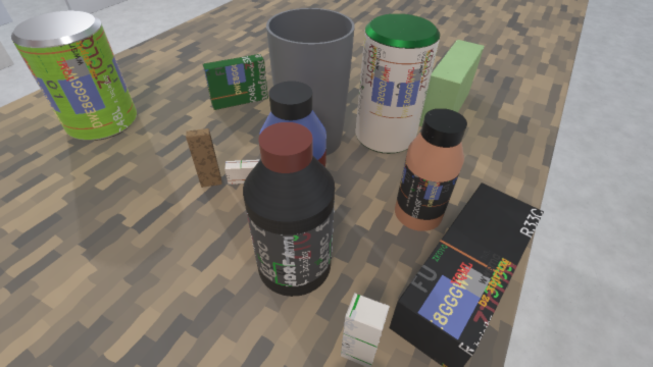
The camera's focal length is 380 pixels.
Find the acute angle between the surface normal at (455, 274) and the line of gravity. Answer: About 0 deg.
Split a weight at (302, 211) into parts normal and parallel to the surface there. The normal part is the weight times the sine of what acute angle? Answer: About 33 deg.
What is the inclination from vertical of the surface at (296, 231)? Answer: About 1 deg.
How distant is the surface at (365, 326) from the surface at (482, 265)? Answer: About 9.8 centimeters.
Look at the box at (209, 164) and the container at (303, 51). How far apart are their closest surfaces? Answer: About 7.1 centimeters.
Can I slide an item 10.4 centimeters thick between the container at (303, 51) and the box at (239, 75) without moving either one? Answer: No.
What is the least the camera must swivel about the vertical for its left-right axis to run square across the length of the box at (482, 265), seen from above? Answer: About 37 deg.
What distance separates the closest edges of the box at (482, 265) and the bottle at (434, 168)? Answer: About 1.4 centimeters.
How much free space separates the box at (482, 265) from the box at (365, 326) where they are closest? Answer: About 1.5 centimeters.
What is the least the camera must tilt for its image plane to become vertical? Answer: About 45 deg.
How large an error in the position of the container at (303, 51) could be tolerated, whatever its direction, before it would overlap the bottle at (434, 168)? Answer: About 8.6 centimeters.
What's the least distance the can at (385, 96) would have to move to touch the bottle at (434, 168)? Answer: About 5.7 centimeters.
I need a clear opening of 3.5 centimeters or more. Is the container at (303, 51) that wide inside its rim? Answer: Yes.
